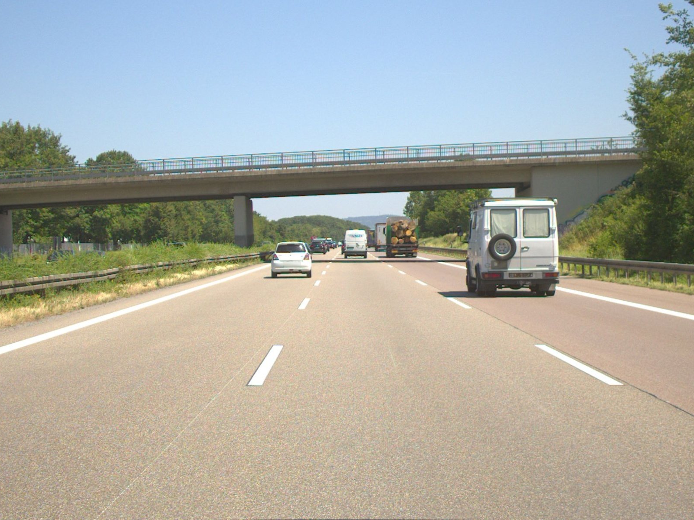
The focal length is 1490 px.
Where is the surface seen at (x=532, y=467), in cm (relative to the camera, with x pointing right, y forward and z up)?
(124, 996, -138)

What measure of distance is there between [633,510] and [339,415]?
4806 millimetres

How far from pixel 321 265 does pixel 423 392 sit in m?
45.3

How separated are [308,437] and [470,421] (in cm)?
161

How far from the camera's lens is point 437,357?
19.2 meters

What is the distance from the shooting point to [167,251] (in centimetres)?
5685

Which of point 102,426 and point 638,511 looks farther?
point 102,426

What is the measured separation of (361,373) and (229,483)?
7.77 metres

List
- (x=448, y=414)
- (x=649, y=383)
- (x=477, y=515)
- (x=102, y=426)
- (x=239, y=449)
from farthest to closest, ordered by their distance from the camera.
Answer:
(x=649, y=383) → (x=448, y=414) → (x=102, y=426) → (x=239, y=449) → (x=477, y=515)

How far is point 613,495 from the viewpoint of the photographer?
353 inches

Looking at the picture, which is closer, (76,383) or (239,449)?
(239,449)

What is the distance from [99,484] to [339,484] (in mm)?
1497

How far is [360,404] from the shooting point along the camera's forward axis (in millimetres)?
13767

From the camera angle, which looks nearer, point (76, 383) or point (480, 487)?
point (480, 487)

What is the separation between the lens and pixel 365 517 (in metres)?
8.18

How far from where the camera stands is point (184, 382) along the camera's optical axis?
15.9m

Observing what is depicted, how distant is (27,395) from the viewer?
14.9 metres

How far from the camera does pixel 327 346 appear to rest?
21.4 m

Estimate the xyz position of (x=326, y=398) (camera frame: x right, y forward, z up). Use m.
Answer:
(-0.19, 14.29, -1.33)

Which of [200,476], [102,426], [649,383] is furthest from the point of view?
[649,383]

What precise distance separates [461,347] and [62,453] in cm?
1112

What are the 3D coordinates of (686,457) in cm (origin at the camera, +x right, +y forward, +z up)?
(237, 1041, -137)

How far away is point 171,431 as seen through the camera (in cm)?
1183
